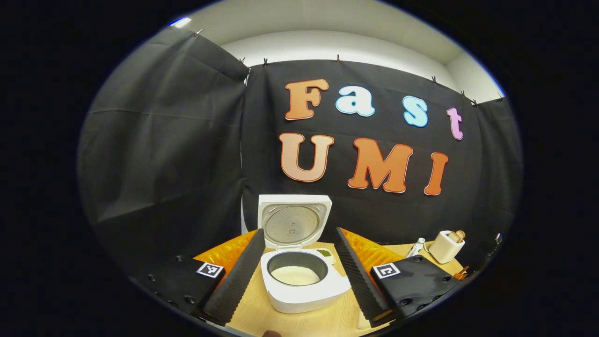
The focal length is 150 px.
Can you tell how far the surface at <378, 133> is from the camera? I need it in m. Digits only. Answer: 0.674
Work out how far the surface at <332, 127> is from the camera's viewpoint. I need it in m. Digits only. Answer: 0.732
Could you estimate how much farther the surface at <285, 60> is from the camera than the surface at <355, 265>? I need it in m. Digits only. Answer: 0.676
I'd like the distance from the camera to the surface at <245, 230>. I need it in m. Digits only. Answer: 1.044
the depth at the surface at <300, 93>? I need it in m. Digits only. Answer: 0.757
